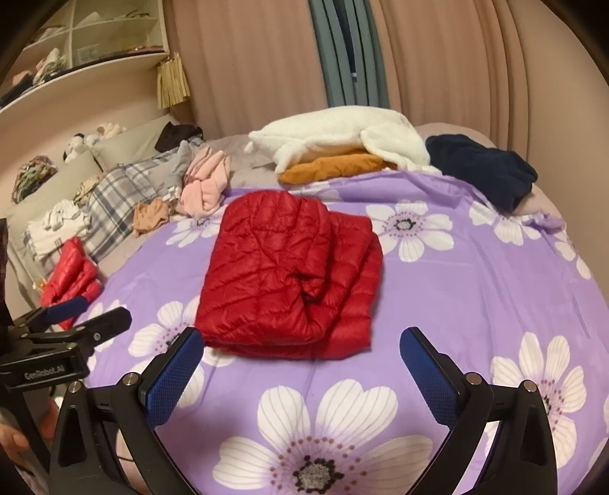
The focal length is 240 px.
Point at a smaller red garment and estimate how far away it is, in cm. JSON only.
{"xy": [290, 284], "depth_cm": 26.5}
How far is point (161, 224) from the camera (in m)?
0.766
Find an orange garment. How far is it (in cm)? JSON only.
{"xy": [358, 162], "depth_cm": 57.0}
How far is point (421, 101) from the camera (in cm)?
92.3
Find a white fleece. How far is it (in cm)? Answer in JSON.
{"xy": [333, 131], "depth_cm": 58.5}
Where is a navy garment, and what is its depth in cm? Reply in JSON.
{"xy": [493, 174], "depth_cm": 40.8}
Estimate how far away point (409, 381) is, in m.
0.239
